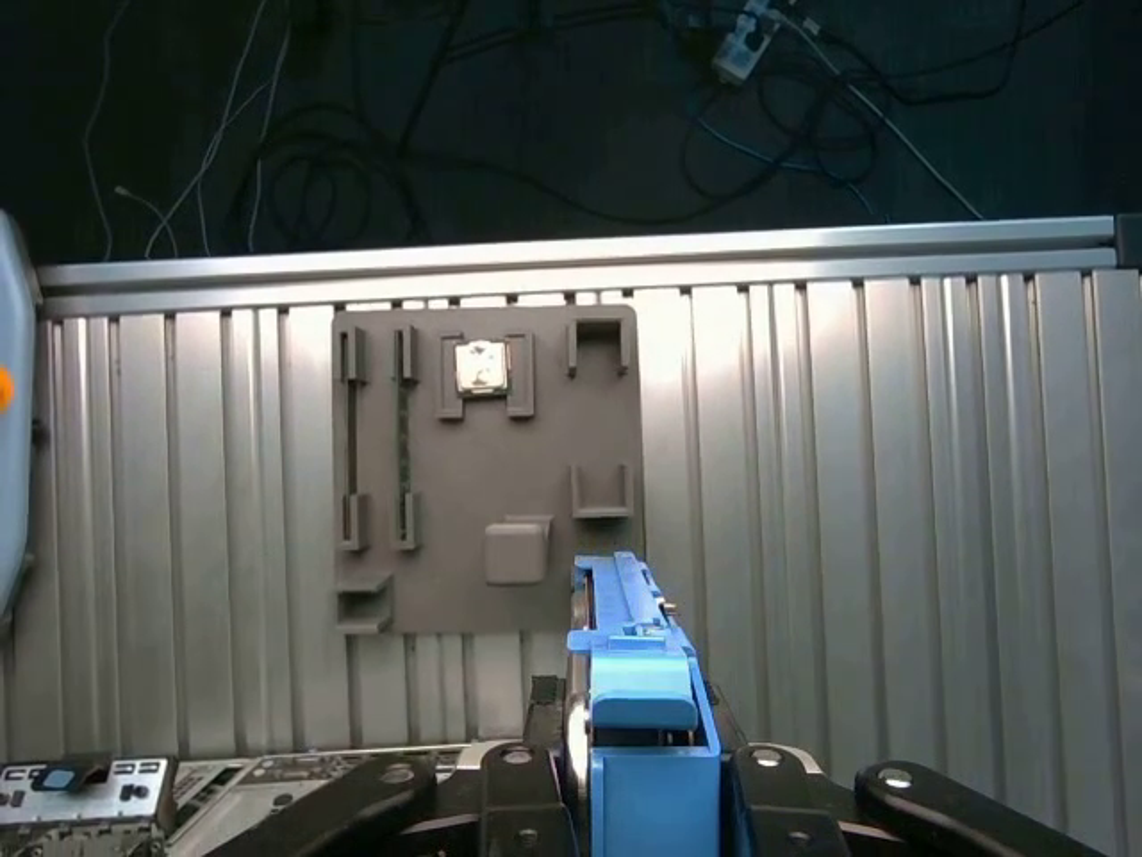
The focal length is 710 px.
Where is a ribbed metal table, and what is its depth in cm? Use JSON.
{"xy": [857, 465], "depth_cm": 48.3}
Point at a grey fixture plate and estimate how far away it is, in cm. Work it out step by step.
Position in the image: (486, 468)
Opposite edges: (486, 307), (486, 632)
Apparent span = 632 − 307 = 325 px
Physical span ≈ 21.9 cm
Distance = focal length × physical span / apparent span = 710 × 21.9 / 325 = 47.8 cm
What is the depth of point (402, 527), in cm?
46.3
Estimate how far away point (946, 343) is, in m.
0.487
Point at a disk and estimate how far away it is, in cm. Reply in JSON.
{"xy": [625, 686], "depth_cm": 11.9}
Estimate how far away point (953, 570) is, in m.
0.479
